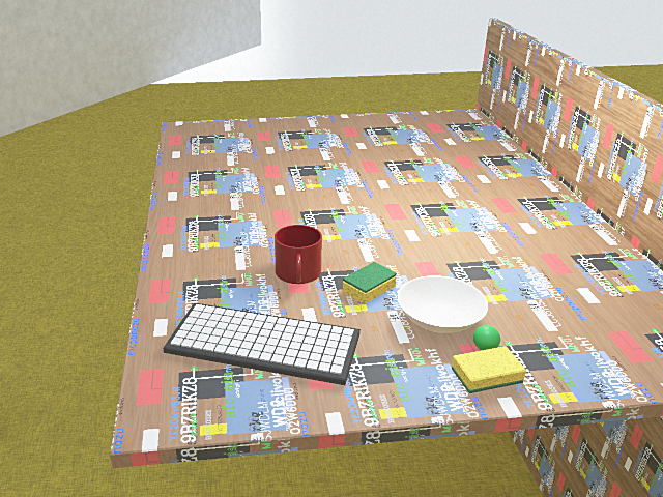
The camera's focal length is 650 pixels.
Estimate how far from the lens the mug near (297, 259) is. In cm, please. -> 117.2 centimeters.
Guess how far the sponge near (488, 370) is from the lens. In cm, please. -> 99.2 centimeters.
How much distance separates the camera from the ball near (486, 338)? In cm, please. -> 104.7 centimeters.
How far into the scene is the spot at pixel (551, 274), counting from the camera? In cm, please. -> 127.9 centimeters.
Say whether the spot at pixel (447, 315) sits closer to the lens than the spot at pixel (543, 110) does. True or false? -> True.
is the camera less than 50 centimeters away from the spot at pixel (548, 276)
True or false? -> False.
distance camera the spot at pixel (368, 270)
In cm, please. -> 121.4 centimeters.
